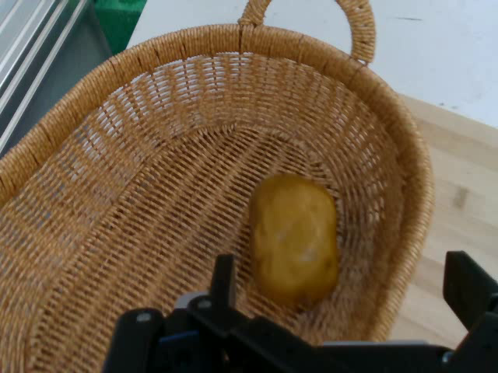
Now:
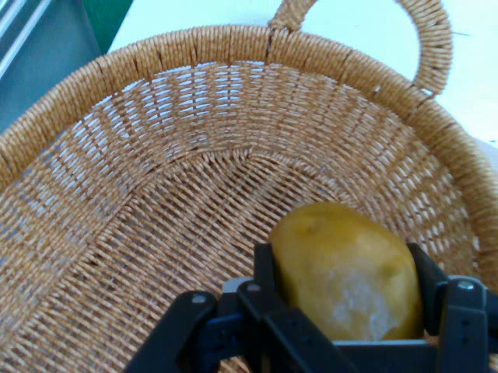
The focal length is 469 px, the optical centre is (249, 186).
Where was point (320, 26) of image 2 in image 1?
[294, 23]
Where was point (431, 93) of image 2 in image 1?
[364, 62]
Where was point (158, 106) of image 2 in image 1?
[159, 94]
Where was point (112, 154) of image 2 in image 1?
[126, 133]
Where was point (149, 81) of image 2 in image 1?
[150, 74]
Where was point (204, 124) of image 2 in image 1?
[197, 106]
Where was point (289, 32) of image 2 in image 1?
[254, 26]
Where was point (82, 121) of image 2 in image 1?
[101, 107]
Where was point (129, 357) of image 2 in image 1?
[147, 281]
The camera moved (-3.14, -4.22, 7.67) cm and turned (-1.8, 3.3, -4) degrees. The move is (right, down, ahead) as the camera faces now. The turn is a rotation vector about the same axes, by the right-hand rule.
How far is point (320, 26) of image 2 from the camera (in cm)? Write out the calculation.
Same point in image 1: (294, 23)
Lens distortion: small
Without the rotation = (294, 23) rotated by (1.8, -3.3, 4) degrees = (279, 10)
Disparity in x = 279 − 320 = -41 px
Pixels from centre = 279 − 249 = 30 px
Depth = (focal length × move right − pixels from centre × move ahead) ÷ disparity = (469 × (-3.14) − 30 × 7.67) ÷ (-41) = (-1472.66 − 230.1) ÷ (-41) = -1702.76 ÷ (-41) = 41.5 cm
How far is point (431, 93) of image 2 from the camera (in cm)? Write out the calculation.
Same point in image 1: (364, 62)
Lens distortion: small
Without the rotation = (364, 62) rotated by (1.8, -3.3, 4) degrees = (345, 55)
Disparity in x = 345 − 431 = -86 px
Pixels from centre = 345 − 249 = 96 px
Depth = (focal length × move right − pixels from centre × move ahead) ÷ disparity = (469 × (-3.14) − 96 × 7.67) ÷ (-86) = (-1472.66 − 736.32) ÷ (-86) = -2208.98 ÷ (-86) = 25.7 cm
